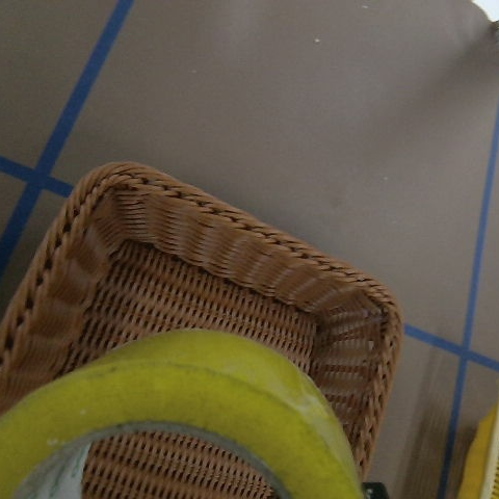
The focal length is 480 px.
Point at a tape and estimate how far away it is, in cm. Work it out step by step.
Position in the image: (172, 404)
Endpoints: (4, 414), (334, 414)
Size in the image = 334 - 4 = 330 px
Physical size: about 9.3 cm
Distance from the camera = focal length * physical size / size in the image = 480 * 9.3 / 330 = 13.5 cm
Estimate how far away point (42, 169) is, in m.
0.34
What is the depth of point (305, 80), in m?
0.45
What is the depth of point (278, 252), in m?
0.34
